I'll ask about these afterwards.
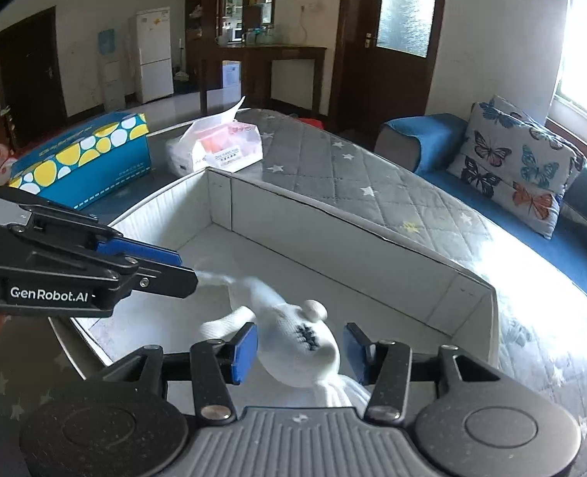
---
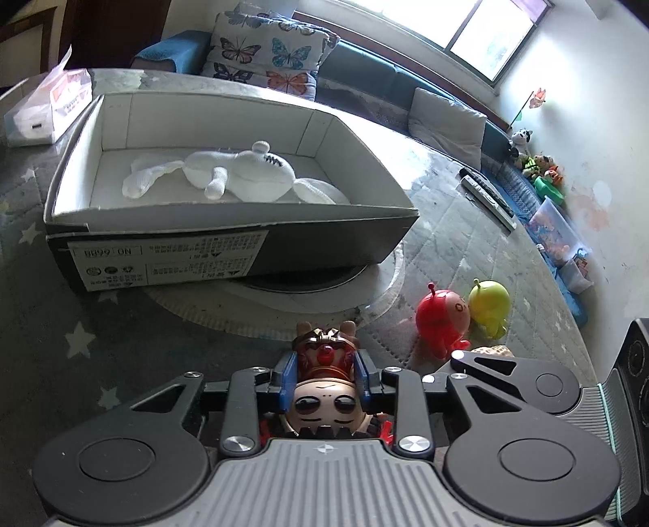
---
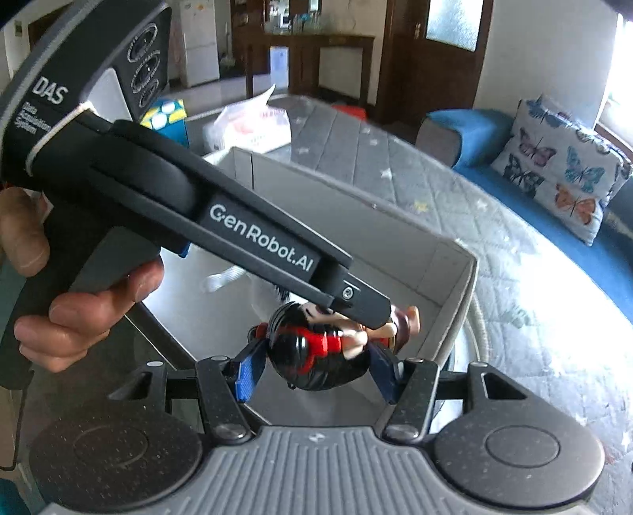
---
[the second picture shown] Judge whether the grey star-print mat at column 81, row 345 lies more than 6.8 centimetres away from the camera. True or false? True.
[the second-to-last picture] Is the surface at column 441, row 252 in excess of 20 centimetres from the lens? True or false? True.
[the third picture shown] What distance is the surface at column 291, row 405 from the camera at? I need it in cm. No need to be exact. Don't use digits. Twenty centimetres.
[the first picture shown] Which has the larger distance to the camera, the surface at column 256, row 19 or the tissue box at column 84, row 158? The surface at column 256, row 19.
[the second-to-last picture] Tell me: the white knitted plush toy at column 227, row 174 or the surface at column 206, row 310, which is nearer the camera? The surface at column 206, row 310.
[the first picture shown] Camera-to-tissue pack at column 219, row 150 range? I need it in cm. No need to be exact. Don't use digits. Thirty-seven centimetres.
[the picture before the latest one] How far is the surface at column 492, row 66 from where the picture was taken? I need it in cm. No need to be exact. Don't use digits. Two hundred two centimetres.
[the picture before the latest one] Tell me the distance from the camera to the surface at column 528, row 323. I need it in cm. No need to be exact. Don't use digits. Thirty-seven centimetres.
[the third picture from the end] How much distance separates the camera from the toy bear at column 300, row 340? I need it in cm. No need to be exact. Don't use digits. Fourteen centimetres.
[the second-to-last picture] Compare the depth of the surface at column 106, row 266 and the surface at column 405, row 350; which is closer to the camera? The surface at column 106, row 266.
